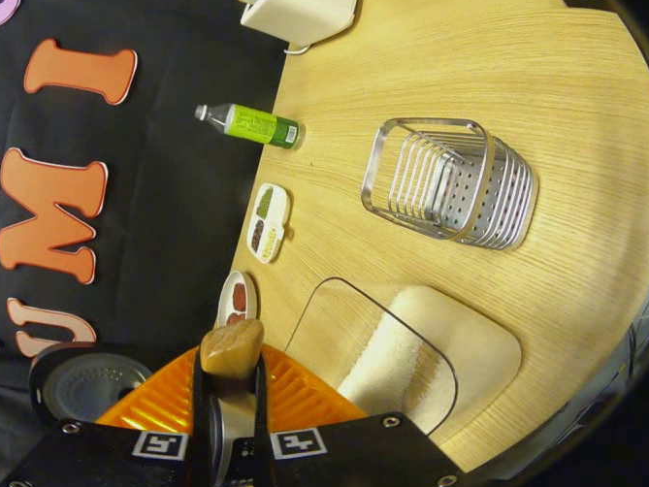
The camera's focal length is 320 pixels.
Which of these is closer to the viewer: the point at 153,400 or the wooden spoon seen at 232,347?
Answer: point at 153,400
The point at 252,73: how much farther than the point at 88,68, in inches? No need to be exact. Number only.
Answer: 9
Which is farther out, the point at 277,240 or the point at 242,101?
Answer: point at 242,101
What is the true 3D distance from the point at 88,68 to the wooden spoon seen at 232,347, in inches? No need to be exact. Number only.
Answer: 32
